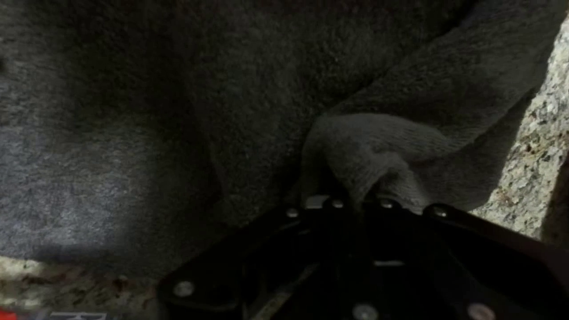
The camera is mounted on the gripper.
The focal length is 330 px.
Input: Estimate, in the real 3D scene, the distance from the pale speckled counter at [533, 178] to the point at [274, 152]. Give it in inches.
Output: 10.1 in.
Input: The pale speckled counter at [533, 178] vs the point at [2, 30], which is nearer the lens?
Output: The point at [2, 30].
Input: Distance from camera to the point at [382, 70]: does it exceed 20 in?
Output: No.
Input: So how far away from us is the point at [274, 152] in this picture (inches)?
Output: 6.6 in.
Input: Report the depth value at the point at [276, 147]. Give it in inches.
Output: 6.6 in.
